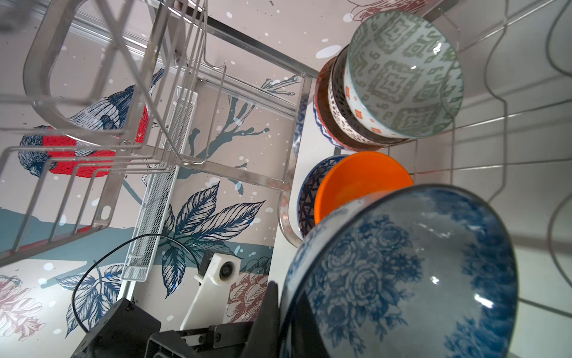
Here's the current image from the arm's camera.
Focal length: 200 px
Measured from the camera, the farther of the spot at pixel (464, 247) and the grey-green bowl at (402, 71) is the grey-green bowl at (402, 71).
Of the spot at pixel (268, 192) and the spot at pixel (403, 259), the shallower in depth is the spot at pixel (403, 259).
Between the spot at pixel (118, 116) and the spot at pixel (384, 343), the more distant from the lens is the spot at pixel (118, 116).
Between the spot at pixel (60, 289) and the spot at pixel (343, 161), the more distant from the lens is the spot at pixel (60, 289).
